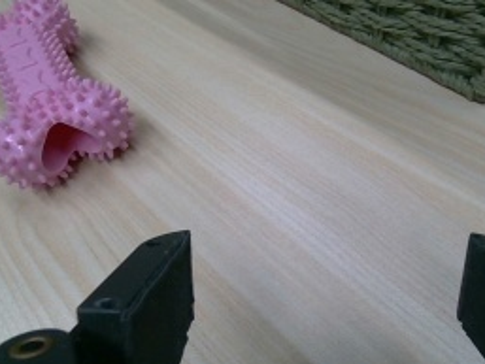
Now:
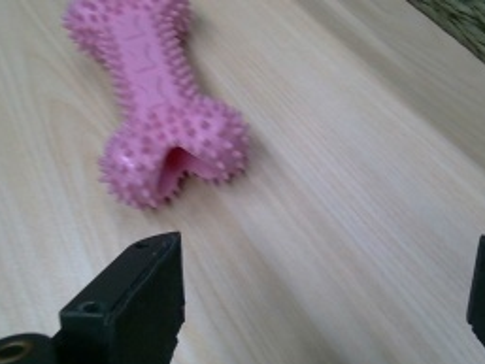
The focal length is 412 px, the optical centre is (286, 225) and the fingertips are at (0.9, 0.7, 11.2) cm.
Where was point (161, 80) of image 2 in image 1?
[42, 72]
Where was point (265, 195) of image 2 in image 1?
[154, 163]
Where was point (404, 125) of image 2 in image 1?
[276, 89]
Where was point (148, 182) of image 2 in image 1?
[32, 155]
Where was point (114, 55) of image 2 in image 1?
out of view
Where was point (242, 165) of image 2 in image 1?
[126, 134]
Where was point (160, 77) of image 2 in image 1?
[41, 70]
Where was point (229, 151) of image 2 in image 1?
[107, 119]
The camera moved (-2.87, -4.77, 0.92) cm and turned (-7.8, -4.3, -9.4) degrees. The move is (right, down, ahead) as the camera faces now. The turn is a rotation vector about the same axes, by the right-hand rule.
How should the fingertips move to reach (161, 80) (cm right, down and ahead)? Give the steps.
In image 1: (42, 72)
Lens distortion: small
Without the rotation = (42, 72) rotated by (7.8, 4.3, 9.4) degrees = (100, -25)
Disparity in y = -25 - 80 = -105 px
Pixels from centre = -25 - 225 = -250 px
Depth = (focal length * move down - pixels from centre * move ahead) / disparity = (412 * (-4.77) - (-250) * 0.92) / (-105) = (-1965.24 - (-230)) / (-105) = -1735.24 / (-105) = 16.5 cm
Right of the camera = (x - centre x) * depth / focal length = (161 - 286) * 16.5 / 412 = -5.0 cm
Down from the camera = (y - centre y) * depth / focal length = (80 - 225) * 16.5 / 412 = -5.8 cm
Offset = (right, down, depth) - fingertips = (-5.0, -5.8, 16.5) - (0.9, 0.7, 11.2) = (-5.9, -6.5, 5.3) cm
Would the fingertips close on that exact spot? no
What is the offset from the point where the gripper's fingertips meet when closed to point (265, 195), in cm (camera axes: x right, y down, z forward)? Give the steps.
In image 1: (154, 163)
Lens distortion: small
Without the rotation = (154, 163) rotated by (7.8, 4.3, 9.4) degrees = (200, 87)
Disparity in y = 87 - 195 = -108 px
Pixels from centre = 87 - 225 = -138 px
Depth = (focal length * move down - pixels from centre * move ahead) / disparity = (412 * (-4.77) - (-138) * 0.92) / (-108) = (-1965.24 - (-126.96)) / (-108) = -1838.28 / (-108) = 17.0 cm
Right of the camera = (x - centre x) * depth / focal length = (265 - 286) * 17.0 / 412 = -0.9 cm
Down from the camera = (y - centre y) * depth / focal length = (195 - 225) * 17.0 / 412 = -1.2 cm
Offset = (right, down, depth) - fingertips = (-0.9, -1.2, 17.0) - (0.9, 0.7, 11.2) = (-1.8, -1.9, 5.8) cm
Would the fingertips close on that exact spot? no
